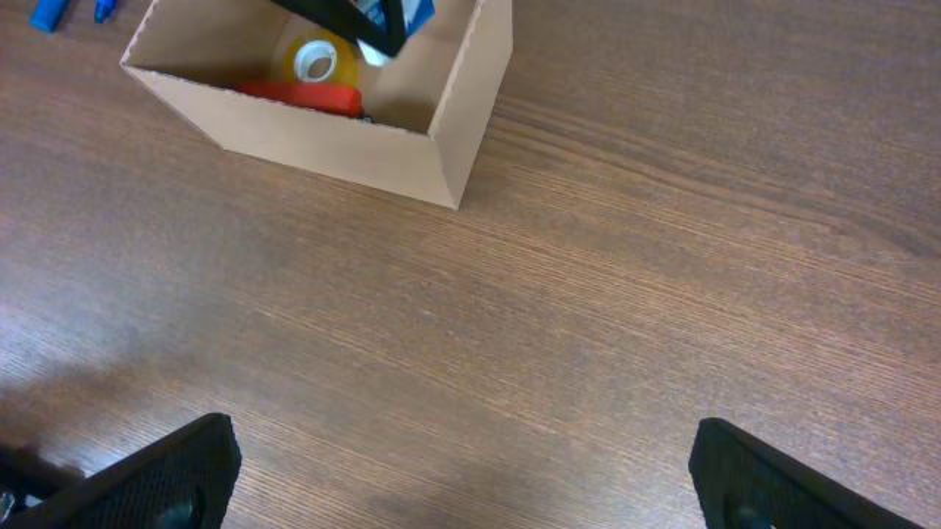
[INFO] the box seen at (208,44) lateral offset from jaws: left 17.0 cm
[INFO] the box seen at (208,44) camera range: 30.9 cm
[INFO] required vertical fingertip shift to the box seen at (208,44), wrist frame: up 7.3 cm
